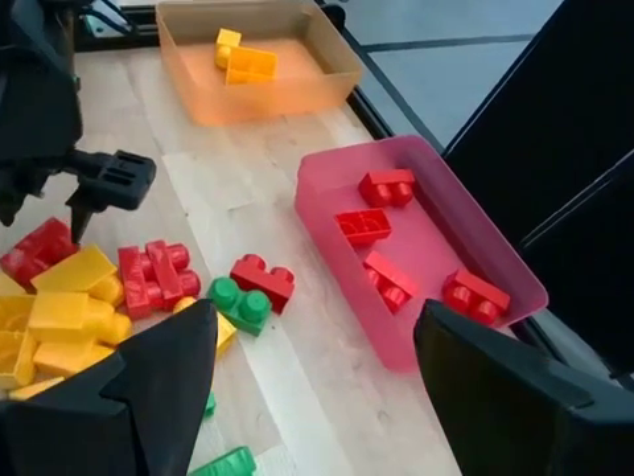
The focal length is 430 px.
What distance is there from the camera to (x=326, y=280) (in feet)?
1.55

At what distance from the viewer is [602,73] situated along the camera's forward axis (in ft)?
4.25

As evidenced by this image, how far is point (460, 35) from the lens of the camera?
9.070 feet

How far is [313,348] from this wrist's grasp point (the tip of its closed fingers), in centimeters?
32.9

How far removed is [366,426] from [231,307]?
0.17 m

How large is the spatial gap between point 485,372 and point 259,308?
0.33m

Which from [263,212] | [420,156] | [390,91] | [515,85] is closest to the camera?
[263,212]

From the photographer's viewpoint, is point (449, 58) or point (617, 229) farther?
point (449, 58)

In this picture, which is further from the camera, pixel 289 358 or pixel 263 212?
pixel 263 212

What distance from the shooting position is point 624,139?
50.55 inches

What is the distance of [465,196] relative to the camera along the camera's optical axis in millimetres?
518

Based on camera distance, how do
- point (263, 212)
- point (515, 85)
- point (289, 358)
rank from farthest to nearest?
1. point (515, 85)
2. point (263, 212)
3. point (289, 358)

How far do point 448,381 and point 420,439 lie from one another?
0.36m

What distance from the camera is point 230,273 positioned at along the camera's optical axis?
0.41 meters

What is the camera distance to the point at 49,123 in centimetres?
22.1

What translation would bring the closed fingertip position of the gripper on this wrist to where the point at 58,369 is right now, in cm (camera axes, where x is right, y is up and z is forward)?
(-20.1, -8.3, 20.2)

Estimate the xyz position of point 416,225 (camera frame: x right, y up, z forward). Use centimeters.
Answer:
(12.4, 1.6, 55.5)

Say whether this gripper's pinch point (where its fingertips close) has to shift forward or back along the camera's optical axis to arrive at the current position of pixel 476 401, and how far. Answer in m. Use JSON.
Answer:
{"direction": "back", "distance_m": 0.029}

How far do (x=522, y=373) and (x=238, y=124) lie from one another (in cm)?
54.8

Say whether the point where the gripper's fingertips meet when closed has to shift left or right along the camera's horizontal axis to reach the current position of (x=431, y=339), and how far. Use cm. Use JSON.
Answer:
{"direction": "right", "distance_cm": 2.4}

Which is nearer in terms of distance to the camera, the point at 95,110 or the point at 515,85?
the point at 95,110

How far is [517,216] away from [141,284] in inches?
60.12

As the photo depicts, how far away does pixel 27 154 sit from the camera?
8.90 inches

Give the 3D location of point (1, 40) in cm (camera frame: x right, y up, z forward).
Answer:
(-15.1, 9.5, 19.0)

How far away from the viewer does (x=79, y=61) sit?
1.812 ft

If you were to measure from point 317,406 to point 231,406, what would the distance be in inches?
3.13

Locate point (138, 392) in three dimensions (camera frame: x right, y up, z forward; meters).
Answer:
(-0.025, -0.022, 0.058)
